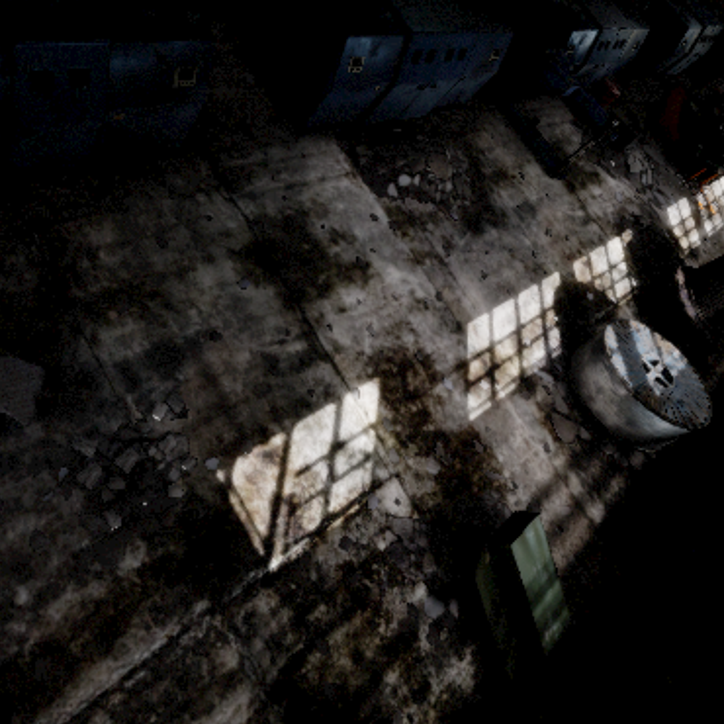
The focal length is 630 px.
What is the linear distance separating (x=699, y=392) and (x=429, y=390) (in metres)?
5.01

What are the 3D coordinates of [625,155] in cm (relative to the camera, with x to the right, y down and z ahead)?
(678, -544, 1681)

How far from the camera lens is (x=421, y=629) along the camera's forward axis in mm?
7728

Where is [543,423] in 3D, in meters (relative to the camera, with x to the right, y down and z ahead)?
(2.80, 0.92, 10.57)

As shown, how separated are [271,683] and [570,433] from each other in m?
6.44

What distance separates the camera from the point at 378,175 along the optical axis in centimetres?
1079

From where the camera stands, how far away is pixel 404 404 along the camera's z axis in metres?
8.97

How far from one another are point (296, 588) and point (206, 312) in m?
3.30

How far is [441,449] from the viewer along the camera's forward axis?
8990 millimetres

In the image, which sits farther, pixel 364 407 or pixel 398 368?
pixel 398 368

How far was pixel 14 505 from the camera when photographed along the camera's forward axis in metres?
5.58

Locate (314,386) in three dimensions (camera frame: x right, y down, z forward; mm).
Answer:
(-641, 294, 8160)

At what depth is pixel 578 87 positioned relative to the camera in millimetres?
13159

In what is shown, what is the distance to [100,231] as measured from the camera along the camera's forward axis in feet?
23.4

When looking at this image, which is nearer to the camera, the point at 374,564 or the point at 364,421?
the point at 374,564

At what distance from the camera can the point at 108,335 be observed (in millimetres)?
6721

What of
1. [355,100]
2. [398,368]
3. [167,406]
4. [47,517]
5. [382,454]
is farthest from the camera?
[355,100]

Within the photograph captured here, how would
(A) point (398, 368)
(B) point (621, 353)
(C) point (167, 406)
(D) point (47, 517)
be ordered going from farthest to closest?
(B) point (621, 353), (A) point (398, 368), (C) point (167, 406), (D) point (47, 517)

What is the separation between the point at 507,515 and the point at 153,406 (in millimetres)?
5176

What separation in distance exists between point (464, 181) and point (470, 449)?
5.61 meters

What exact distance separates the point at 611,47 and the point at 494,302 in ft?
31.8

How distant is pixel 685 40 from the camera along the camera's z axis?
20702 millimetres
